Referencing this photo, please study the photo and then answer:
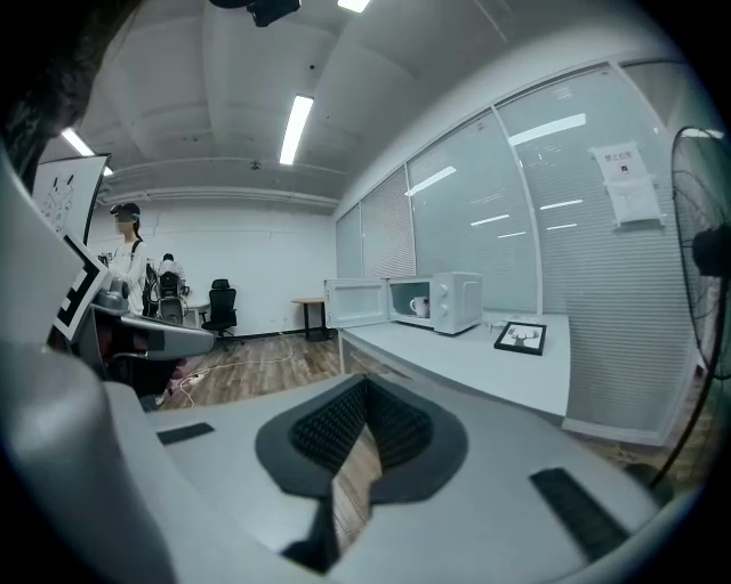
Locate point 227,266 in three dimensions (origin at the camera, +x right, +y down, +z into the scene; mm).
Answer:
(-2566, -429, 2705)

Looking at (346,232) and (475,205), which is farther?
(346,232)

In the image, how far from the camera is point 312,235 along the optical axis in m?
3.44

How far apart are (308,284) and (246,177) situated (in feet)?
8.05

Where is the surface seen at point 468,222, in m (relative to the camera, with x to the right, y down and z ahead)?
(0.816, -0.524, 1.189)

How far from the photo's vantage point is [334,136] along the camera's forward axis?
230.7cm

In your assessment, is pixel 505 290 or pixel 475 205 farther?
pixel 475 205

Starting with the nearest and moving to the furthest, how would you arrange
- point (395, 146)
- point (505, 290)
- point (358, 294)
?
1. point (358, 294)
2. point (505, 290)
3. point (395, 146)

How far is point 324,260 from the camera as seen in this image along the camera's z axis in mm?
3543

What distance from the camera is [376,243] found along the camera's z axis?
2304 millimetres

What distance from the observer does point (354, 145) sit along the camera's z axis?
2.56 m

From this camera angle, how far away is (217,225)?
2577 mm

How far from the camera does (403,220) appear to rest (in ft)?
5.99

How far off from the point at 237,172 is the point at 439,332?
3.99 m

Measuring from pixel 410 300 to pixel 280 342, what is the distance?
2.64 m

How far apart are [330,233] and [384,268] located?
1990 millimetres

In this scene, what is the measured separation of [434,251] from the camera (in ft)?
4.94

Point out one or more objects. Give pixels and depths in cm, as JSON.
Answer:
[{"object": "cup", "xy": [418, 305], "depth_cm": 84.7}]
